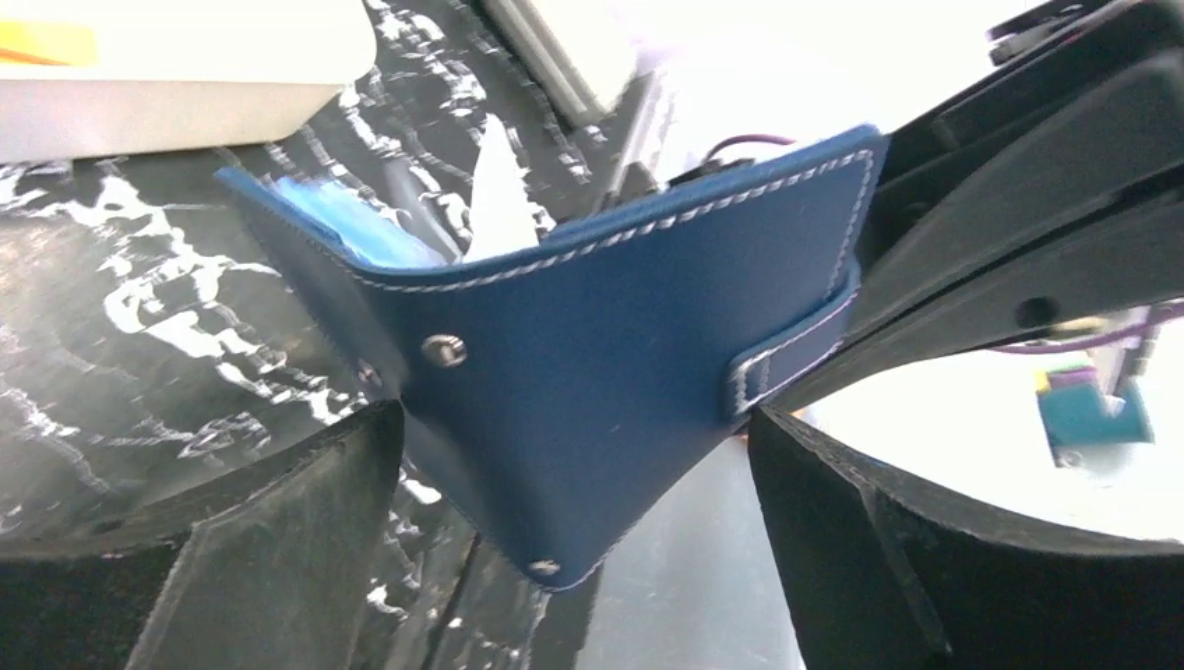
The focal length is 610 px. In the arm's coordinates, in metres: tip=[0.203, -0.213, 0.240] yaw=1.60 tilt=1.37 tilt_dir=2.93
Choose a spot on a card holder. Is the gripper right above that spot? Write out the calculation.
Card holder: at (577, 356)
Going straight down, the gripper lands at: (571, 412)
Error right in the image ≈ -0.037 m
Error up in the image ≈ -0.005 m (as if seen from straight overhead; perspective puts the point's pixel above the landing spot)
Image right, in the arm's axes = (cos(yaw), sin(yaw)) = (cos(1.60), sin(1.60)) = (-0.029, 1.000)
Image up, in the arm's axes = (-sin(yaw), cos(yaw)) = (-1.000, -0.029)
Move = error right × image right + error up × image up = -0.037 × (-0.029, 1.000) + (-0.005) × (-1.000, -0.029) = (0.006, -0.037) m
Target = tip + move = (0.203, -0.213) + (0.006, -0.037) = (0.209, -0.250) m
Distance to move = √(0.006² + (-0.037)²) = 0.037 m
Lined up (within 0.02 m)? 0.037 ≥ 0.02, so no
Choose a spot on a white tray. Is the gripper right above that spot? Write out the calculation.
White tray: at (211, 98)
Going straight down, the gripper lands at: (571, 412)
Error right in the image ≈ -0.058 m
Error up in the image ≈ 0.159 m
Image right, in the arm's axes = (cos(yaw), sin(yaw)) = (cos(1.60), sin(1.60)) = (-0.029, 1.000)
Image up, in the arm's axes = (-sin(yaw), cos(yaw)) = (-1.000, -0.029)
Move = error right × image right + error up × image up = -0.058 × (-0.029, 1.000) + 0.159 × (-1.000, -0.029) = (-0.157, -0.063) m
Target = tip + move = (0.203, -0.213) + (-0.157, -0.063) = (0.046, -0.276) m
Distance to move = √((-0.157)² + (-0.063)²) = 0.169 m
Lined up (within 0.02 m)? 0.169 ≥ 0.02, so no
